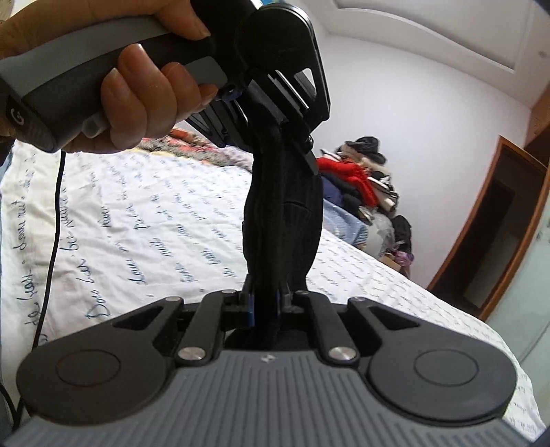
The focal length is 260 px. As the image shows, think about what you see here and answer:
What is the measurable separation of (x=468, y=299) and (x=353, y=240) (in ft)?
10.720

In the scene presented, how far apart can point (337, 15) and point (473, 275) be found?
4.260m

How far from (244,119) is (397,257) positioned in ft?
8.173

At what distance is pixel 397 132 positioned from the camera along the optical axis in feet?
8.269

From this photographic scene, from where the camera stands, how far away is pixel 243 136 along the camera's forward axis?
19.0cm

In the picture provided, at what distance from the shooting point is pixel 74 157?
43.4cm

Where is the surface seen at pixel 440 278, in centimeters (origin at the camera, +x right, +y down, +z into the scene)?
(193.7, 67.0, 237.8)

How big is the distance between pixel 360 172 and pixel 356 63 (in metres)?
1.708

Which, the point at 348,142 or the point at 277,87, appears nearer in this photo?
the point at 277,87

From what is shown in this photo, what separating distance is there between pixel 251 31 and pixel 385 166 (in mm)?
2849

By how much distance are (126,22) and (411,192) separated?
288.1 cm

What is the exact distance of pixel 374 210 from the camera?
2363 millimetres

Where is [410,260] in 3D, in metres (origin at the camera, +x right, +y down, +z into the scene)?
(1.400, 0.413, 2.253)

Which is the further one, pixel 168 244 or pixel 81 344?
pixel 168 244

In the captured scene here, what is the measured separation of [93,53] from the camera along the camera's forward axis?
0.079 m

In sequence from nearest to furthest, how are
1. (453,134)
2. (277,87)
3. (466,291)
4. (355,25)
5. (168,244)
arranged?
1. (277,87)
2. (168,244)
3. (453,134)
4. (355,25)
5. (466,291)

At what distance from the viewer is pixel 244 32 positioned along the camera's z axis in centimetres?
12.4

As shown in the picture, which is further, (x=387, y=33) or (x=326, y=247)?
(x=387, y=33)

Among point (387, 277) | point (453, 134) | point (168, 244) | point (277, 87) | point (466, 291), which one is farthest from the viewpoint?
point (466, 291)

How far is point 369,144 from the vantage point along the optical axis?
2330 millimetres

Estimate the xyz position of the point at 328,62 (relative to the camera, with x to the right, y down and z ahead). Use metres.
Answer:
(0.790, -2.112, 2.916)

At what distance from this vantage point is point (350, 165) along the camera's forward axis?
218.1cm

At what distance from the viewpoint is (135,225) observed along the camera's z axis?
0.351 meters
